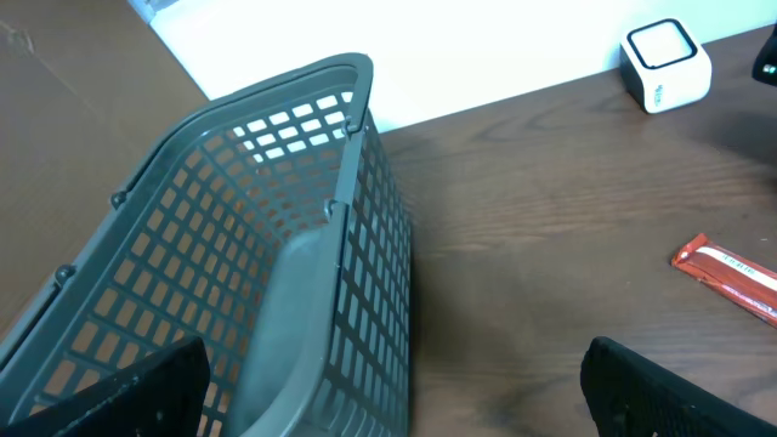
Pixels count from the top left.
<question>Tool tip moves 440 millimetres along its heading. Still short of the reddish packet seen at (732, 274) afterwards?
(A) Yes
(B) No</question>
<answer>(B) No</answer>
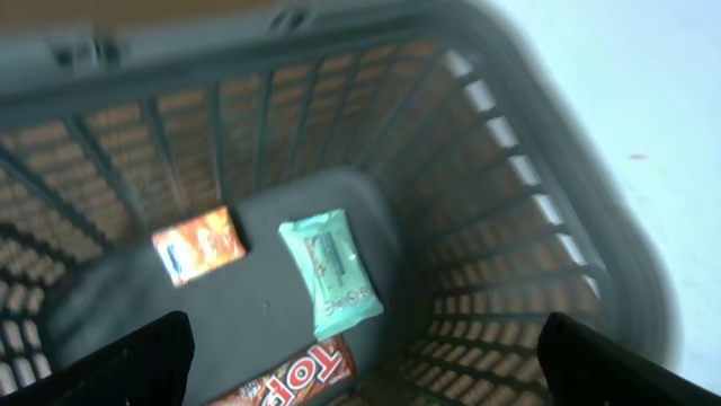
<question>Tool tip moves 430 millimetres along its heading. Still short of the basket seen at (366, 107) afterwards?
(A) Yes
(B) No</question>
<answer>(B) No</answer>
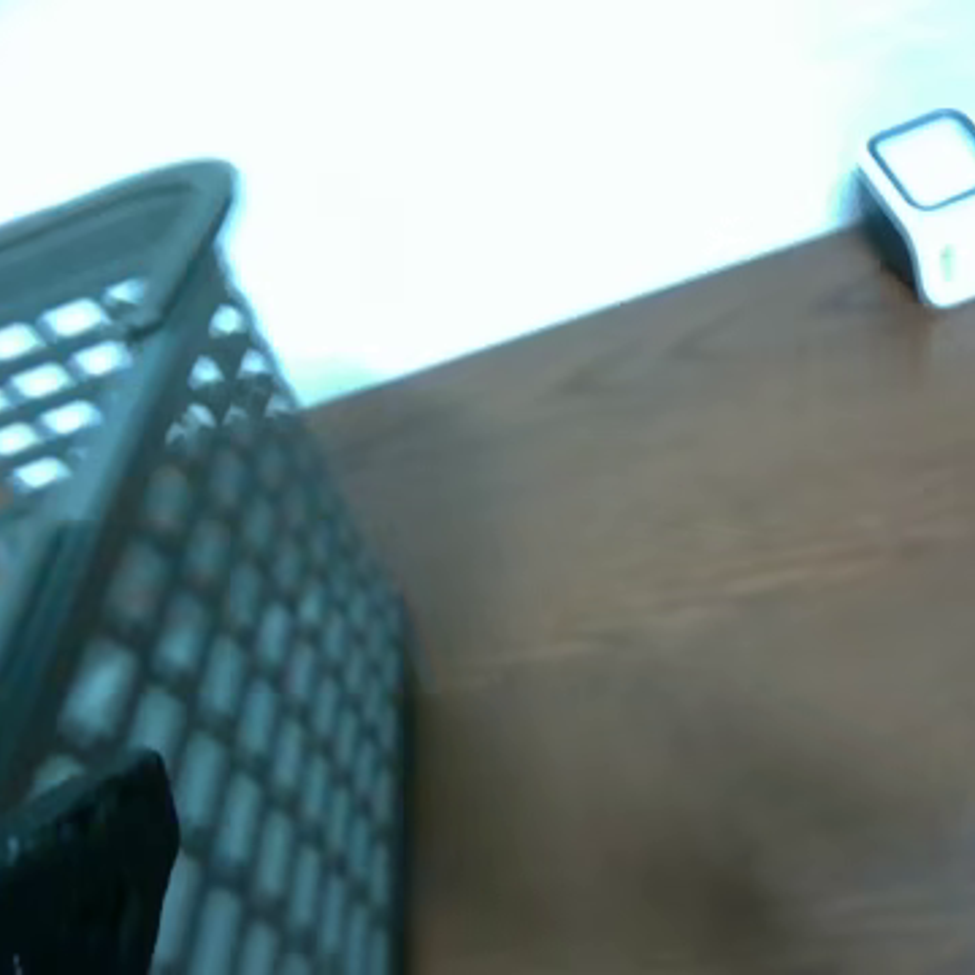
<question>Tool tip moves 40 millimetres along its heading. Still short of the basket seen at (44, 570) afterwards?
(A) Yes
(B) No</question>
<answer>(A) Yes</answer>
